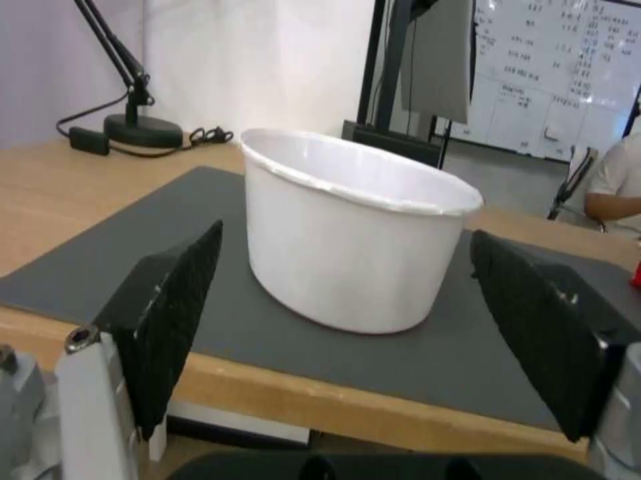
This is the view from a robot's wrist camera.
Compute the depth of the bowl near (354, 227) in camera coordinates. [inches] 9.1 inches.
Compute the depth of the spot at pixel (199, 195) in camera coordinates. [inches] 18.2 inches.
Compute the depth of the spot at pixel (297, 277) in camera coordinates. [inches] 10.2 inches.
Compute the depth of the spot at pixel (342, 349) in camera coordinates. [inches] 9.9 inches.
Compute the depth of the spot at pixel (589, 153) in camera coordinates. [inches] 79.0 inches.
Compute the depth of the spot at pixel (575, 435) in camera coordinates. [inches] 3.1 inches.
